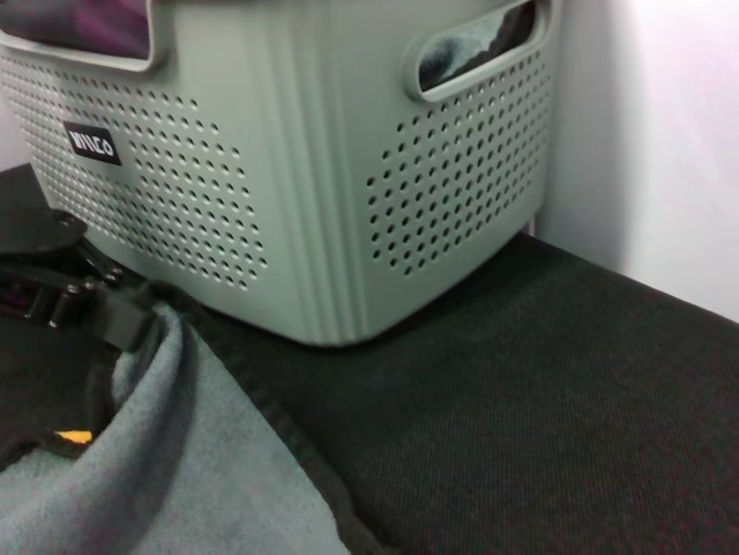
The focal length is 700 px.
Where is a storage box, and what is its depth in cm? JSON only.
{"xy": [323, 172], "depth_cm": 30.3}
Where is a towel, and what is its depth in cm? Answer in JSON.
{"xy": [173, 463], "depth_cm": 29.9}
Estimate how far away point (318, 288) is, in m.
0.342
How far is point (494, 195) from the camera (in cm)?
40.7
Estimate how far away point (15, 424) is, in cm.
34.1
